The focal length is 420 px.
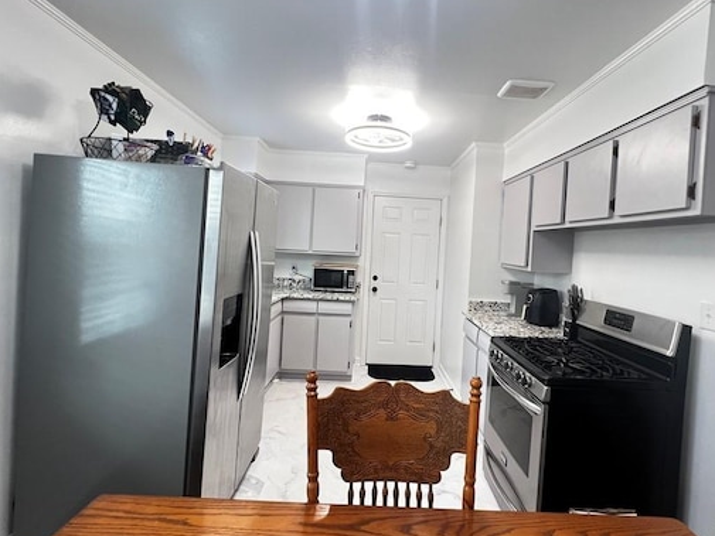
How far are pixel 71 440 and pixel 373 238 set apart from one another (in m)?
3.59

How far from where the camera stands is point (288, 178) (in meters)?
4.57

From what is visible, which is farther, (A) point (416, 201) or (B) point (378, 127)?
(A) point (416, 201)

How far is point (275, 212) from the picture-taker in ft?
8.78

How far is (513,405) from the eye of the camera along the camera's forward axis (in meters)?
2.12

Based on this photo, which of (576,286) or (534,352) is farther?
(576,286)

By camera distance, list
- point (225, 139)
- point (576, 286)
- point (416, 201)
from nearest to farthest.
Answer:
point (576, 286)
point (225, 139)
point (416, 201)

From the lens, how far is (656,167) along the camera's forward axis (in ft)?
5.44

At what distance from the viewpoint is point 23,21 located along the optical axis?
185 centimetres

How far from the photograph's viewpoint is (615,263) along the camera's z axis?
241 cm

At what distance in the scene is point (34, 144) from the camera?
1.97m

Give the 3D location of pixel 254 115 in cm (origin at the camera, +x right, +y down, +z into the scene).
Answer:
(-82, -123, 336)

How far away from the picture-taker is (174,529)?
94 cm

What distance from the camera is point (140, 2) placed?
1.86 metres

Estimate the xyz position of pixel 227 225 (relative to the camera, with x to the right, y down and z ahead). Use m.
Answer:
(-0.56, -0.19, 1.84)

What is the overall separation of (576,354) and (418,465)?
53.1 inches

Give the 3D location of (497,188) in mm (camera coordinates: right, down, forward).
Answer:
(1294, -732, 3724)

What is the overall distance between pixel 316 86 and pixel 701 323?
241 cm

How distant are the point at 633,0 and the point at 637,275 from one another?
134 centimetres

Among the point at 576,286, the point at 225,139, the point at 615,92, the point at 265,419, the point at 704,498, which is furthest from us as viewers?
the point at 225,139

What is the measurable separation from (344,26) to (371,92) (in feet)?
2.53

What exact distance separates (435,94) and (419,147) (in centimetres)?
141

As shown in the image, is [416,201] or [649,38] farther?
[416,201]
